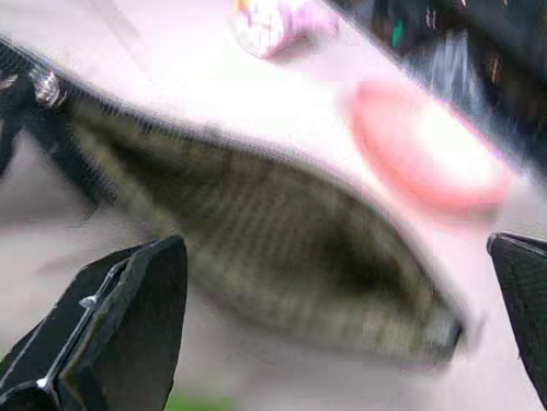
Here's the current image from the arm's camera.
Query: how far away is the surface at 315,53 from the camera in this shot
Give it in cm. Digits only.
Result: 47.3
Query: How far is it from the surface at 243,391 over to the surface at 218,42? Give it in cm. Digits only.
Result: 32.3
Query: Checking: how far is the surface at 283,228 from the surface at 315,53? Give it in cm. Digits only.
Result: 32.3
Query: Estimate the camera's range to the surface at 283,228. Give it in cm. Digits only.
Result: 20.8
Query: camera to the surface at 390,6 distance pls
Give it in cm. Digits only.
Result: 94.3
